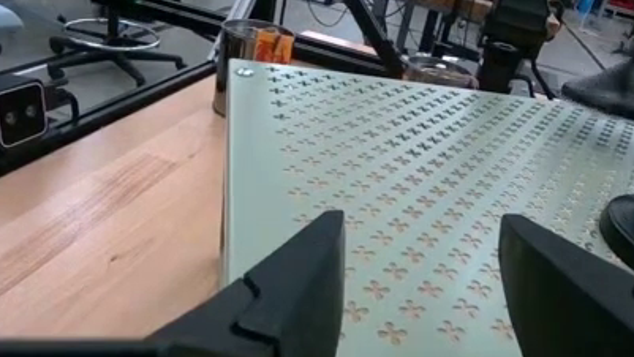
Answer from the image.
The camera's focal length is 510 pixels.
camera range to the surface at x=511, y=133 ... 26 cm
the surface at x=184, y=139 distance to camera ... 49 cm
the surface at x=445, y=142 camera range ... 23 cm
camera-to-surface at x=109, y=111 distance ... 52 cm
camera proximity the surface at x=67, y=21 vs the surface at x=335, y=278 ... the surface at x=335, y=278
the surface at x=508, y=338 camera distance ... 13 cm
